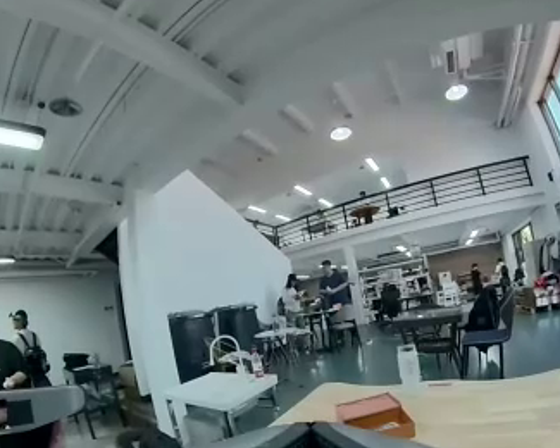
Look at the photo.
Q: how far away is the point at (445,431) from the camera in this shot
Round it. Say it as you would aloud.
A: Fifty-six centimetres.
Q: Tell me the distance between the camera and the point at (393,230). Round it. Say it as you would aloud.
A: Six hundred two centimetres.
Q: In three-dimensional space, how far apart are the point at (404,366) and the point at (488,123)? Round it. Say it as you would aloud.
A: Six hundred ninety-two centimetres.
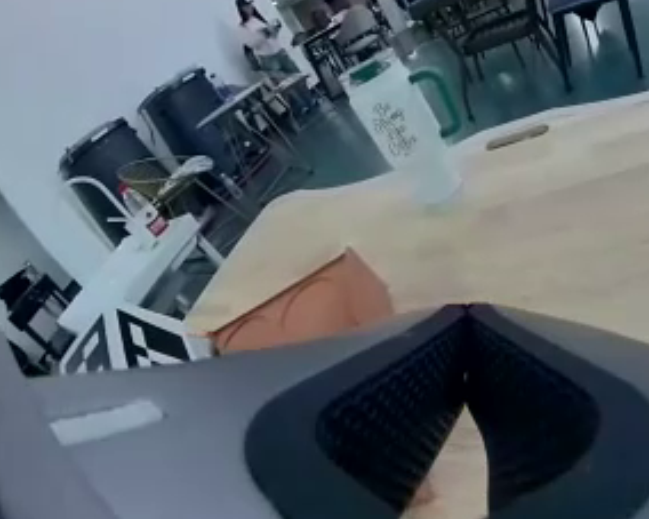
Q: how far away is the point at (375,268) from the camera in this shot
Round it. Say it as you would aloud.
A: Fifty-one centimetres.
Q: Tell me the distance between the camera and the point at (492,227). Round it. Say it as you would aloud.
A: Forty centimetres.
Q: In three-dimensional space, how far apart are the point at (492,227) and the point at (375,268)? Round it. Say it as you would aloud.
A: Eighteen centimetres.
